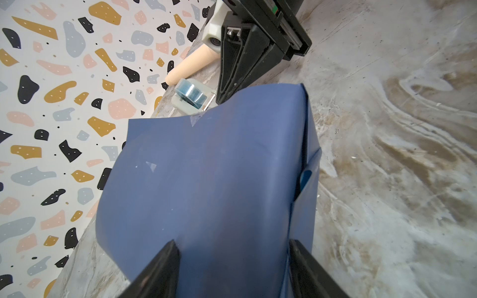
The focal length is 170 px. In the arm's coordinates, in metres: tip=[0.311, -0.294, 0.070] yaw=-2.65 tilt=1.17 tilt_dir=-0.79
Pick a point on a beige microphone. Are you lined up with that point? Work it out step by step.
Beige microphone: pixel (202, 56)
Going straight down, the gripper lands at: (233, 254)
Offset right in the image ≈ -0.090 m
Offset up in the image ≈ 0.349 m
Image right, in the arm's axes = (cos(yaw), sin(yaw)) = (cos(-2.65), sin(-2.65)) = (-0.882, -0.472)
Image up, in the arm's axes = (-sin(yaw), cos(yaw)) = (0.472, -0.882)
Move = offset right × image right + offset up × image up = -0.090 × (-0.882, -0.472) + 0.349 × (0.472, -0.882) = (0.244, -0.265) m
New position = tip + move = (0.311, -0.294) + (0.244, -0.265) = (0.555, -0.559) m
Length of the move = √(0.244² + (-0.265)²) = 0.360 m
Lined up (within 0.02 m)? 0.360 ≥ 0.02, so no
